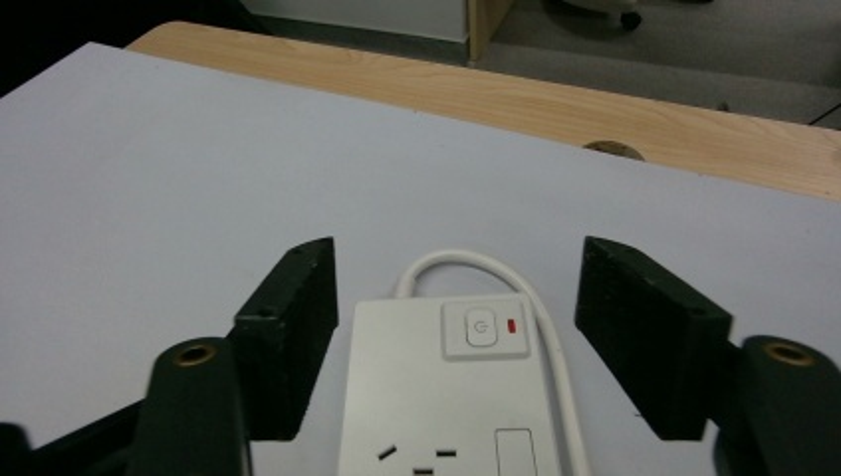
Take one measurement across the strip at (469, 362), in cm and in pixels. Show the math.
True size: about 9.8 cm
Endpoints: (350, 362), (564, 362)
Apparent size = 564 - 350 = 214 px
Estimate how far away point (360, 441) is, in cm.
17.4
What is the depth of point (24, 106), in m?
0.409
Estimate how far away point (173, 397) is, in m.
0.060
